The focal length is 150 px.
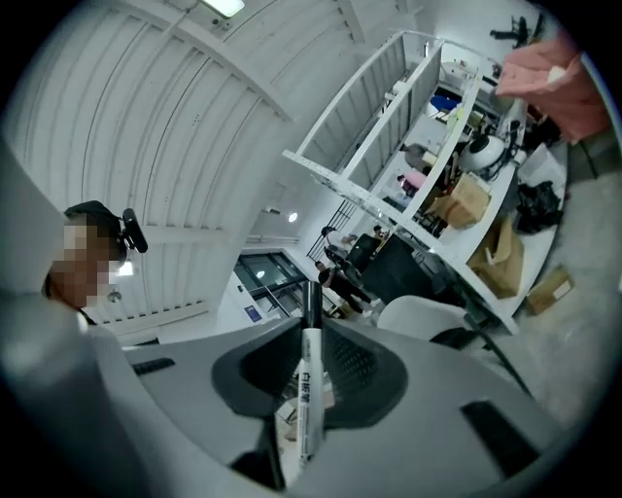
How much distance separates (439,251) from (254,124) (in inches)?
82.11

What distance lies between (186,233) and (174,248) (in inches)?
13.29

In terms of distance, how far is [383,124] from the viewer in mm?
659

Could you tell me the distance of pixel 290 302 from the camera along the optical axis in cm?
466.2

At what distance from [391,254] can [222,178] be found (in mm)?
1982

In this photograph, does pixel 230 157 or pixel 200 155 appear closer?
pixel 200 155

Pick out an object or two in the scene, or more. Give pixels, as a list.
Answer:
- marker [309,389]

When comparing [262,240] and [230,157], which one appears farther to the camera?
[262,240]

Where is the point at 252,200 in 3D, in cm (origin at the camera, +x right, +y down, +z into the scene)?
(-76.9, -58.7, 180.1)

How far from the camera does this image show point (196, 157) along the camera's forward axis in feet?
3.809

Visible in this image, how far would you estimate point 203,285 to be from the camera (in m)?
2.312

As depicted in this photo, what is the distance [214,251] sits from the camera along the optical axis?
209.8 centimetres

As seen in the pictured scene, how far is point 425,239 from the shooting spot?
602 millimetres

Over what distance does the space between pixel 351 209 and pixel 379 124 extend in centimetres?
603.1

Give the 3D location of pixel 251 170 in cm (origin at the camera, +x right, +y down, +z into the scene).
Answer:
(-79.8, -100.3, 175.6)

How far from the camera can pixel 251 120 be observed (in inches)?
51.05

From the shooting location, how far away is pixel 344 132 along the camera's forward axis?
1.105 m

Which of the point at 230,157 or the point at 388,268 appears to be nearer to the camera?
the point at 388,268
